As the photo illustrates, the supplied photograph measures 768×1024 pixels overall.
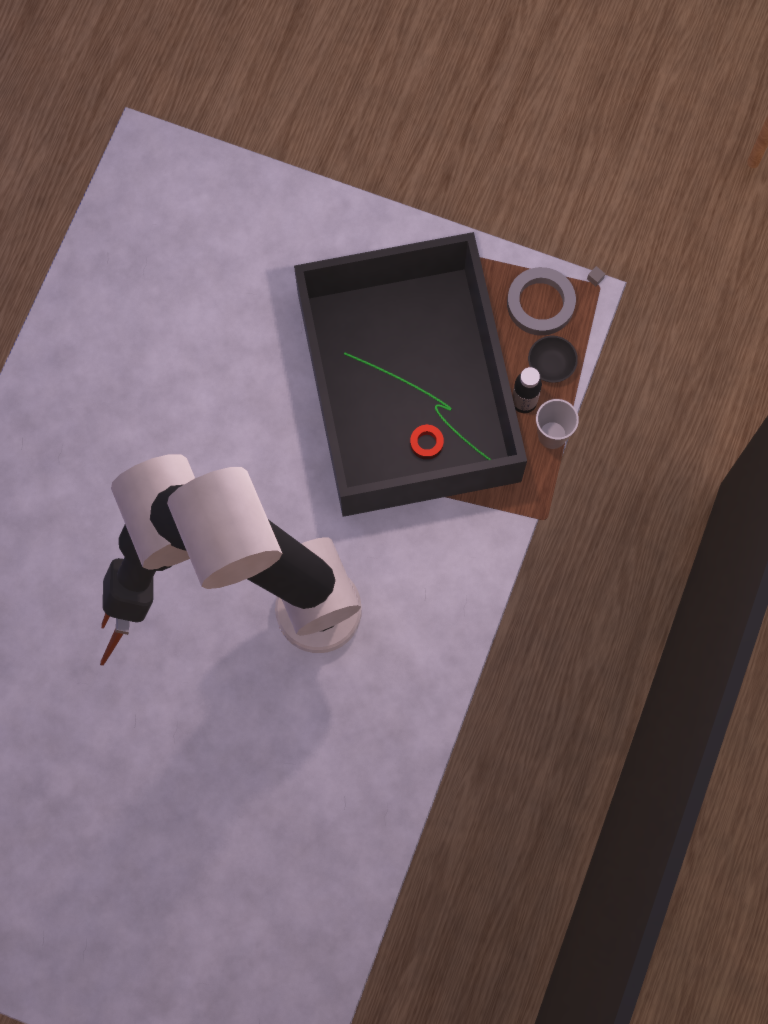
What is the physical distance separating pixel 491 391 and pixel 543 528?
872 millimetres

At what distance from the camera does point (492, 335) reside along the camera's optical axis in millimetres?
2701

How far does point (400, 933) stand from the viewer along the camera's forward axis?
3.401 meters

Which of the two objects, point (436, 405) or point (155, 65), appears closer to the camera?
point (436, 405)

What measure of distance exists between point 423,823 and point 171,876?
1.309 feet

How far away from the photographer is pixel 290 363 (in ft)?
9.247

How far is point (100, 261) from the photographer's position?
2.868 metres

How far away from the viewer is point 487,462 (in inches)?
104.13

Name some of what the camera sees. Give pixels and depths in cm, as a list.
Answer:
- cup (556, 422): 278.2 cm

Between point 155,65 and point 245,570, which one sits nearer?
point 245,570

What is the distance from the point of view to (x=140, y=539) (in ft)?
6.969

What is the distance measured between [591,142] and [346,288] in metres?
1.255

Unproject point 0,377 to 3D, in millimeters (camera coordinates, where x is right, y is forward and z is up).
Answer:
(-643, 2813, 226)

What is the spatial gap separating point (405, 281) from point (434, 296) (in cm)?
5.6

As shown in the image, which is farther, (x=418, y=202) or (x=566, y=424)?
(x=418, y=202)

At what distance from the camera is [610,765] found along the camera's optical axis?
11.447 feet

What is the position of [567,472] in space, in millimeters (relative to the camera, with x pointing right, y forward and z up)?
(400, 3656, 86)

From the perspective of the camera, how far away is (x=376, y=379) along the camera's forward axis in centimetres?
280.6
